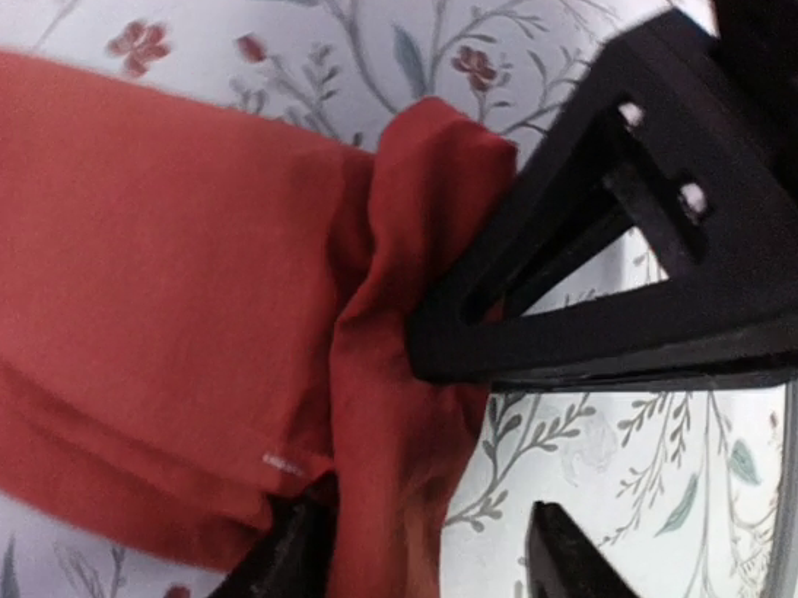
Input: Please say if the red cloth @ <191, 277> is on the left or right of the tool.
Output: Hmm, left.
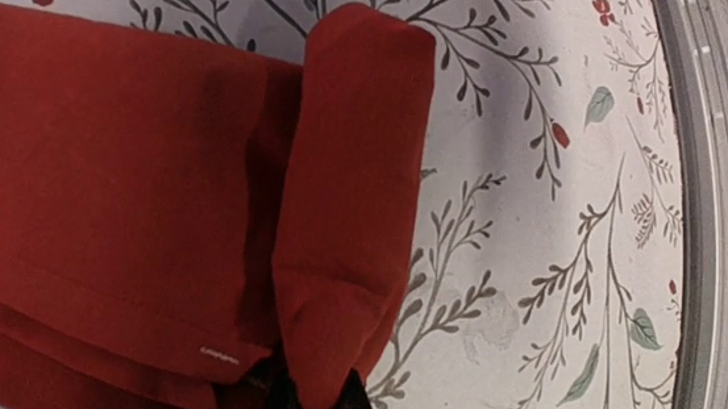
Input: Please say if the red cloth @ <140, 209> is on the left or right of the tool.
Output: Hmm, left.
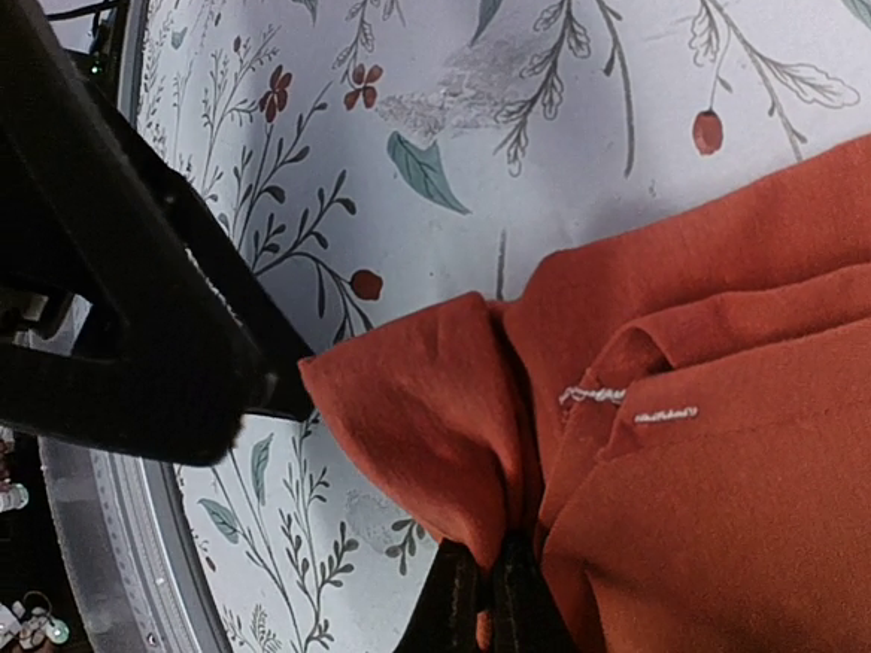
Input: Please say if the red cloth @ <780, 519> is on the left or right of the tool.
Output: Hmm, right.
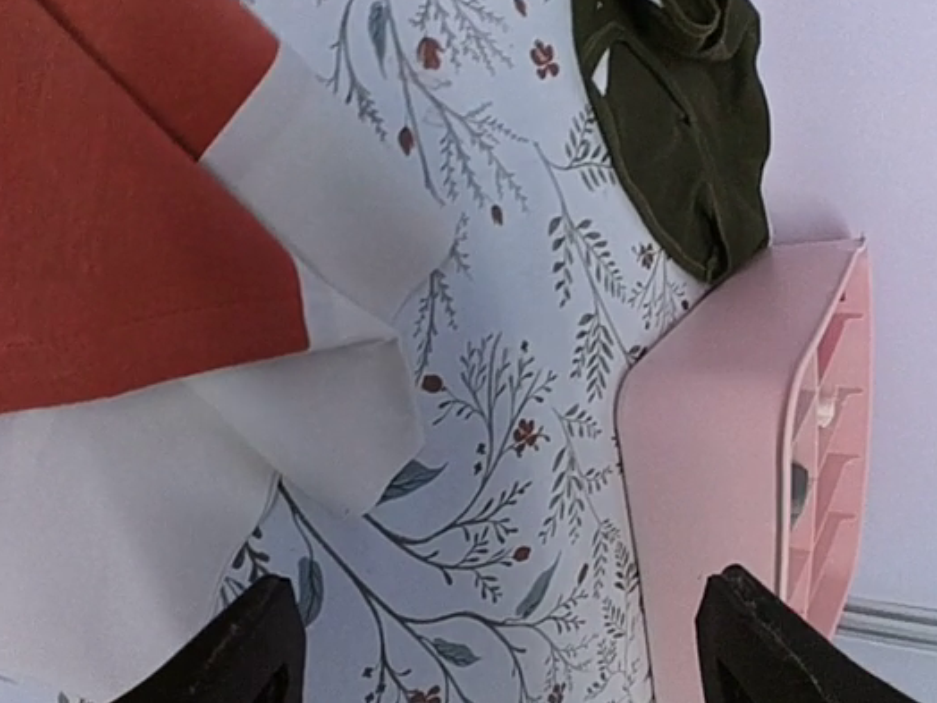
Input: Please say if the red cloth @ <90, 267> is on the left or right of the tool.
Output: Hmm, left.
